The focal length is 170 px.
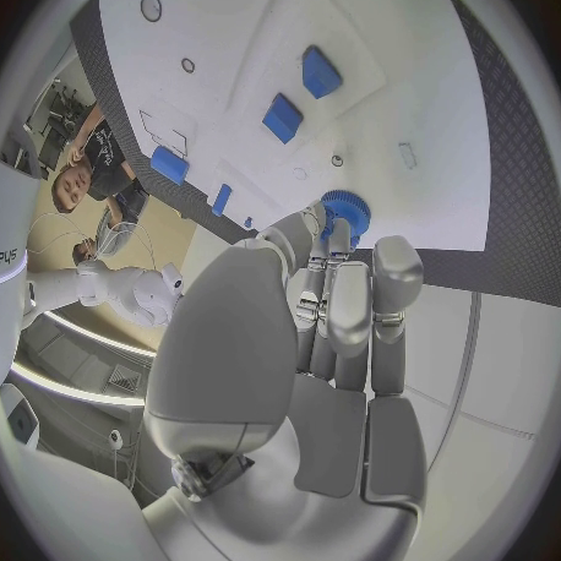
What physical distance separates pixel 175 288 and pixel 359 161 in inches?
14.80

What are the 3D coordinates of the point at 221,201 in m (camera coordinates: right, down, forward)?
(-0.081, -0.086, 0.209)

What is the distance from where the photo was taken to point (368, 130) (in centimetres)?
8.6

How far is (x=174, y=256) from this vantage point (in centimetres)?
158.7

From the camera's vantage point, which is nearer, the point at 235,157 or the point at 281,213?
the point at 235,157

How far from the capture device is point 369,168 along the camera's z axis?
0.112m

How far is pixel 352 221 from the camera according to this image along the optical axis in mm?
157

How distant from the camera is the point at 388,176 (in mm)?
109

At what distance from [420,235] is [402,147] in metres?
0.096

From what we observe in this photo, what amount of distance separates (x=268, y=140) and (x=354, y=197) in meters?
0.090

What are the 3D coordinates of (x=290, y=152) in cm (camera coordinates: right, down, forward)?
(0.9, -9.1, 13.1)

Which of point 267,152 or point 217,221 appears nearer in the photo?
point 267,152

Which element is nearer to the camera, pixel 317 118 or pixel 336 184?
pixel 317 118

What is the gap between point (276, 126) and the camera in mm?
91

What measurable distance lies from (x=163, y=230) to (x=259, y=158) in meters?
1.712

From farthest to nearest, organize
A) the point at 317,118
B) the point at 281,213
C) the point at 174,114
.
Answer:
the point at 281,213 → the point at 174,114 → the point at 317,118

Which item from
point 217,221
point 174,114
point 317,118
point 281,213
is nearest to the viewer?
point 317,118

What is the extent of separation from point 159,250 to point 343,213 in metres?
1.803

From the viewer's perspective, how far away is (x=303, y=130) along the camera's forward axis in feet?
0.342

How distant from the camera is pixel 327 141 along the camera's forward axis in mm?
109

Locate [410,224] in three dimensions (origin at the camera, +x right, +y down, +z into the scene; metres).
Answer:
(0.134, -0.045, 0.137)

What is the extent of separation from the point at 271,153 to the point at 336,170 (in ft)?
0.207

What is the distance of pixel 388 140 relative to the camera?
84mm
